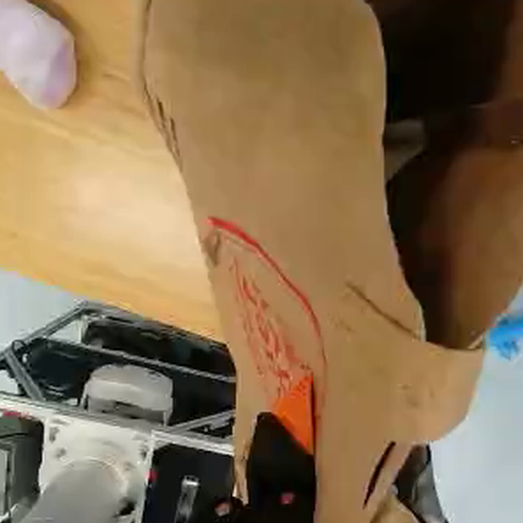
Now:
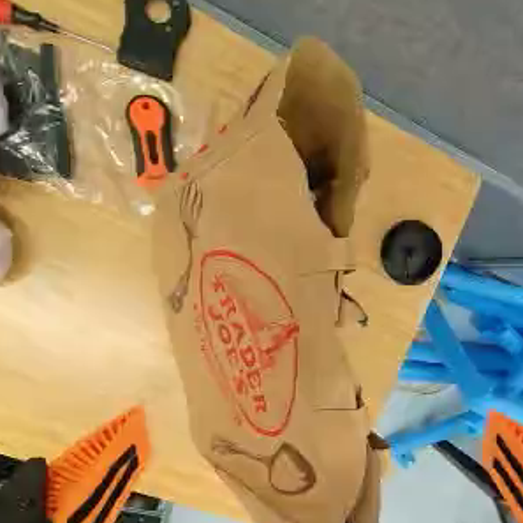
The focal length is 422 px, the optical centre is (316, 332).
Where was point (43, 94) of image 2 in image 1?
out of view
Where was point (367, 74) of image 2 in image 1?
out of view
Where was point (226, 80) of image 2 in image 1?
out of view
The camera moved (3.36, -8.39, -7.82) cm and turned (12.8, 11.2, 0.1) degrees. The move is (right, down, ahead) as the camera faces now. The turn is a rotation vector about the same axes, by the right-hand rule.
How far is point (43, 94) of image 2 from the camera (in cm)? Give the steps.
Same point in image 1: out of view, so can't triangulate
Depth ≈ 48.0 cm
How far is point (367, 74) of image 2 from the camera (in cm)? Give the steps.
Same point in image 1: out of view, so can't triangulate
Depth ≈ 56.0 cm
